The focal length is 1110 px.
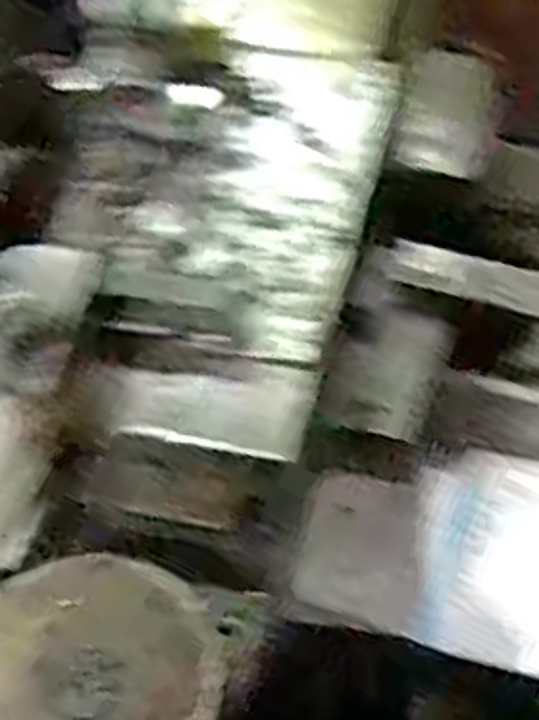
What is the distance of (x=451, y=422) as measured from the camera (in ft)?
1.56

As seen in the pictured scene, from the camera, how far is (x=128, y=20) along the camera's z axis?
0.45 metres

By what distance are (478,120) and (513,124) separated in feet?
0.07

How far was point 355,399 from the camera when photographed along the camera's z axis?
18.69 inches

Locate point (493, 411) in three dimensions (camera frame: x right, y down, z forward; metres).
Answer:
(0.098, 0.022, 0.482)

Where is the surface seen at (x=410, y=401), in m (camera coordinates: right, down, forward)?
(0.061, 0.018, 0.476)

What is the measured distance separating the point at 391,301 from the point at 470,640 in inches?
7.78

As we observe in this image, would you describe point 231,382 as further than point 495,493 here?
No

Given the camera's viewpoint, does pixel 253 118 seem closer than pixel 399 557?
Yes

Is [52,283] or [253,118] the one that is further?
[253,118]

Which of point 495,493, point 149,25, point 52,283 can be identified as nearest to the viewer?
point 52,283

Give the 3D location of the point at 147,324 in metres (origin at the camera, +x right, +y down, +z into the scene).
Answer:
(-0.045, -0.013, 0.423)

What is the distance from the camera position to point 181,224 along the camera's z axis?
46.5 cm

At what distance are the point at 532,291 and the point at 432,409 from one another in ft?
0.22

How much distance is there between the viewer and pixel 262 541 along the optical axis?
1.486ft

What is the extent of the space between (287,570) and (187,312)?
0.12 meters

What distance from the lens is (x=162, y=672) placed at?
411mm

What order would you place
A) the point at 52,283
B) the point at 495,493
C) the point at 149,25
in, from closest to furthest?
the point at 52,283, the point at 149,25, the point at 495,493

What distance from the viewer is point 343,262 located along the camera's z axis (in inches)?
17.40

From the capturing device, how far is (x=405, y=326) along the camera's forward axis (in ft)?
1.57

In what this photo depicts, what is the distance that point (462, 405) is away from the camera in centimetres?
47.9

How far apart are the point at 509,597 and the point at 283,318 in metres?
0.23

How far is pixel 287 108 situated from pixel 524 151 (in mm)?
139
